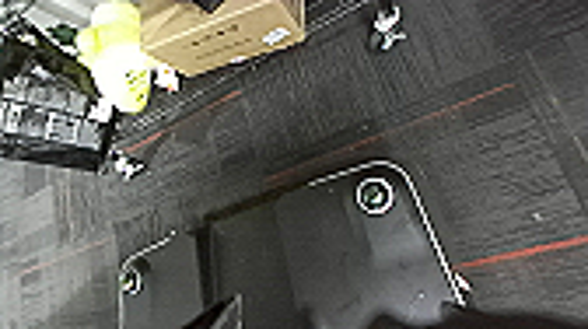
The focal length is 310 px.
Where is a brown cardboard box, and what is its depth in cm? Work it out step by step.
Position in the image: (194, 40)
Endpoints: (141, 38), (302, 38)
Size in pixels = 302 - 141 = 161 px
True size ~ 32.8 cm
Distance from the camera = focal length * true size / size in pixels = 310 * 32.8 / 161 = 63.2 cm
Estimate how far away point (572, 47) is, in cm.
60.0
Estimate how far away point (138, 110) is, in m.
0.780
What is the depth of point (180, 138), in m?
1.013
